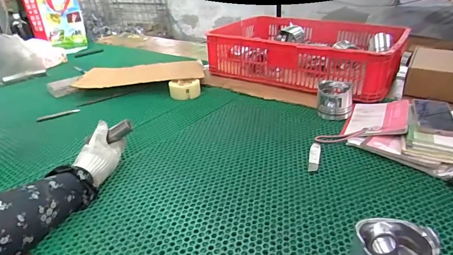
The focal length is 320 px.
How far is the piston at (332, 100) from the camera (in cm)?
87.4
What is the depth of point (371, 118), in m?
0.802
